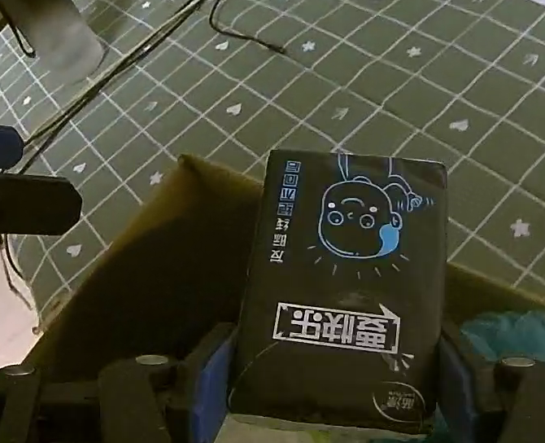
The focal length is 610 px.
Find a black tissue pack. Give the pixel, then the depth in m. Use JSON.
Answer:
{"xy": [348, 284], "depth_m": 0.138}

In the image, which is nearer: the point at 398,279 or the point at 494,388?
the point at 494,388

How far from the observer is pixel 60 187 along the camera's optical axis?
18.1 cm

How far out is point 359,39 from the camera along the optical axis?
0.549 m

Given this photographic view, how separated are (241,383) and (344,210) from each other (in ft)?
0.155

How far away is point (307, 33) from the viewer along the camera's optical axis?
0.579 meters

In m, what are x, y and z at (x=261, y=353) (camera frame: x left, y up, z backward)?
(0.003, -0.029, -0.135)

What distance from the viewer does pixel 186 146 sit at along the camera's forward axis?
1.795 feet

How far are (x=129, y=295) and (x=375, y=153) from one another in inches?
11.08

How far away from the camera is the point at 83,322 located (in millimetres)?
229

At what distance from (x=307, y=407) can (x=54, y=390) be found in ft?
0.180

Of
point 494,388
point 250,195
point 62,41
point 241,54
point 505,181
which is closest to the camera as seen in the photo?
point 494,388

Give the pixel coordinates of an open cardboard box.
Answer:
(149,219)

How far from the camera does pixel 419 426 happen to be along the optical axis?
0.409ft

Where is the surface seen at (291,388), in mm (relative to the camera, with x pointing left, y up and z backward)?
(-4, -37, -131)

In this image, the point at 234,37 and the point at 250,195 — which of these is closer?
the point at 250,195

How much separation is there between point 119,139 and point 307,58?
20.0 cm

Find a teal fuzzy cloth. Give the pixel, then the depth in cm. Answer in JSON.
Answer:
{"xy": [531, 341], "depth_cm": 17.0}

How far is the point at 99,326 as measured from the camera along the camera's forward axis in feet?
0.739

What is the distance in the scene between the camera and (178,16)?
0.685 metres
